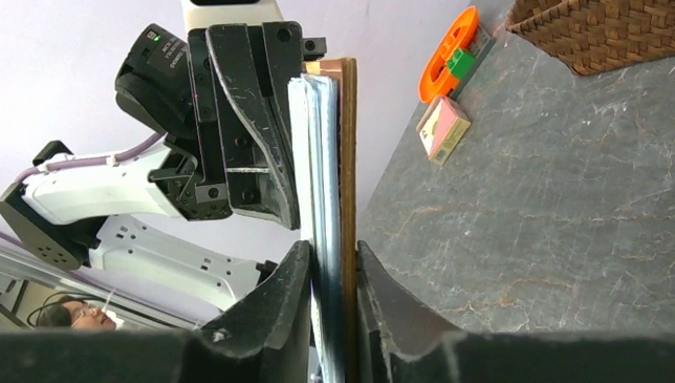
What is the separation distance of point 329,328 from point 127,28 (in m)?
0.798

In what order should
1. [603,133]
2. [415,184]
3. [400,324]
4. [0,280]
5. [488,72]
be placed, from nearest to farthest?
[400,324] < [603,133] < [488,72] < [415,184] < [0,280]

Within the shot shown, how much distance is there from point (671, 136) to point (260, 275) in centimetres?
44.0

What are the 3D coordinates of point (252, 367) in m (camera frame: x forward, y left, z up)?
(0.044, 0.008, -0.017)

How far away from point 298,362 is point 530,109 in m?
0.417

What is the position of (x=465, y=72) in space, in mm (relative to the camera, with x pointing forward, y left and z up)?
(614, -174, 160)

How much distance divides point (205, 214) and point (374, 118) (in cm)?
52.4

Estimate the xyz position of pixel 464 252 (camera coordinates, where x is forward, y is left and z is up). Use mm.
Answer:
(436, -123, -59)

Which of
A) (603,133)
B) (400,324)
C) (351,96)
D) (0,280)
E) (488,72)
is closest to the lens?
(400,324)

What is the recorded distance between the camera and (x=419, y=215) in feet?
1.890

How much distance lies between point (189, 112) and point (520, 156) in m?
0.291

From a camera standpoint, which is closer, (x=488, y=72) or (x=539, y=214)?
(x=539, y=214)

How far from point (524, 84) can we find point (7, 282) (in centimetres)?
90.2

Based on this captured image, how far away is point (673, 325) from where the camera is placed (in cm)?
22.3

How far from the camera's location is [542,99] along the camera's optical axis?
1.391 ft

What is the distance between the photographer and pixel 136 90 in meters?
0.314

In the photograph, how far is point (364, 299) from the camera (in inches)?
3.79

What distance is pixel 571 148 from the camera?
0.355 meters

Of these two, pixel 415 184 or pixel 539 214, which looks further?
pixel 415 184

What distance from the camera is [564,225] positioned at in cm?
32.6

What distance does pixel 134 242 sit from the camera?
0.524 m

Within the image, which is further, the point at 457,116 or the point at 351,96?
the point at 457,116

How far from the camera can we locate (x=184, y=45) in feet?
1.052
